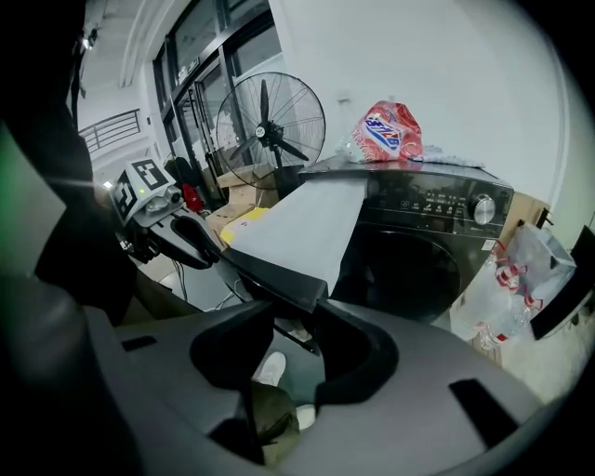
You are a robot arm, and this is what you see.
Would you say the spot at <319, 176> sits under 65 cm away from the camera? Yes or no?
Yes.
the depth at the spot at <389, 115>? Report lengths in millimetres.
The camera is 306 mm from the spot at <389, 115>.
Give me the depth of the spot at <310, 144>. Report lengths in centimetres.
The spot at <310, 144> sits about 80 cm away.
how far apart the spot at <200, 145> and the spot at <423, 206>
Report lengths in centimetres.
308 cm
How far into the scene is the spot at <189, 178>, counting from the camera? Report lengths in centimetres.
229 cm or so.
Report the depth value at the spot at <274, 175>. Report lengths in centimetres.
Close to 149 cm.
